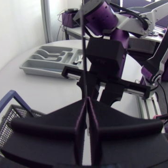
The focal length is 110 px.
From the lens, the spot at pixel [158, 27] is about 60.2 in away.
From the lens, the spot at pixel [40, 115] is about 10.5 in away.
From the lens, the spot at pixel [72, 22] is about 45.3 in away.
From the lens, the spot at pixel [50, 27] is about 32.2 in away.
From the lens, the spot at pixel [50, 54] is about 26.7 in away.
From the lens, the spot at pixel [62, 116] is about 2.2 in away.
